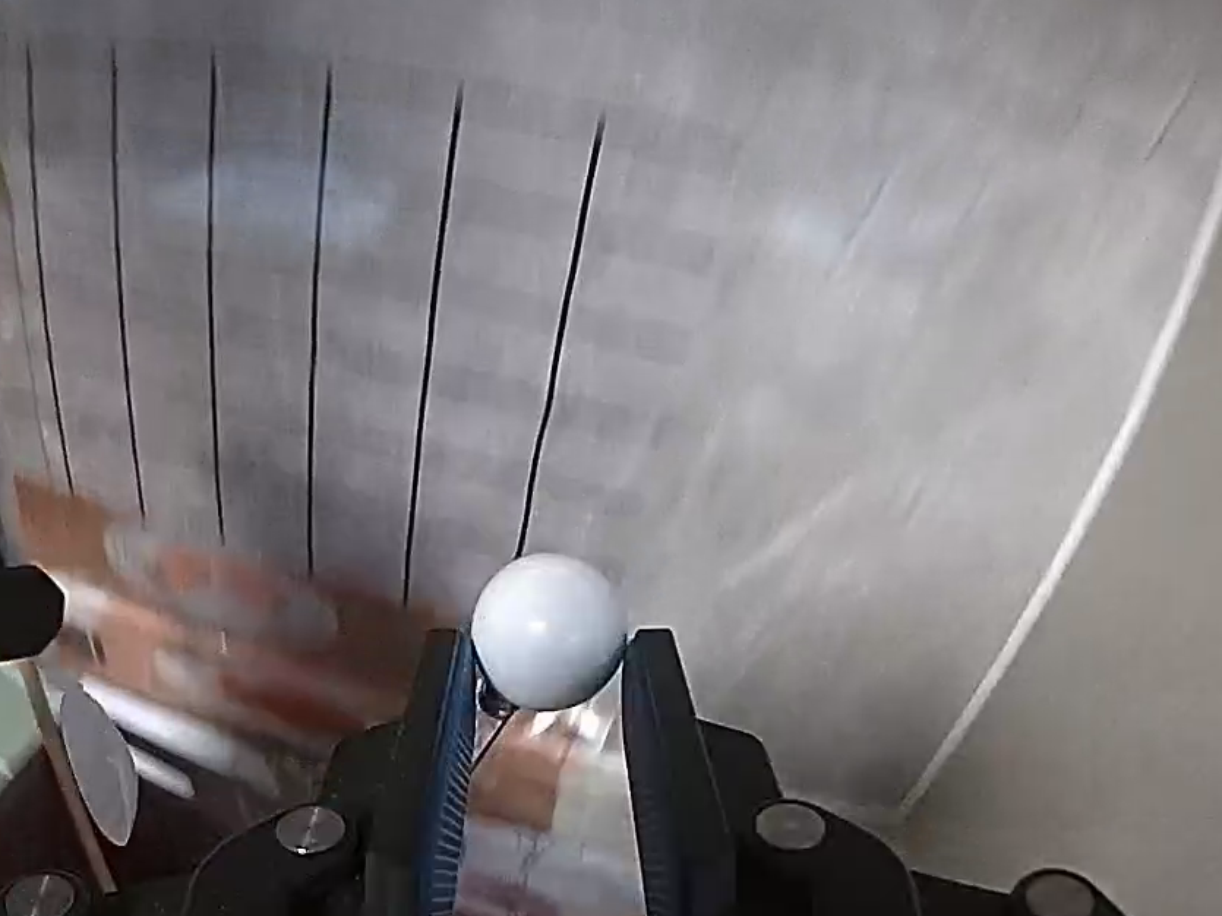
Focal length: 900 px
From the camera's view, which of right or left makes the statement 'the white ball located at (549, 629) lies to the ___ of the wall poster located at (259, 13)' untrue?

left

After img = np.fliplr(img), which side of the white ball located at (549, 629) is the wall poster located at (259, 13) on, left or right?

right

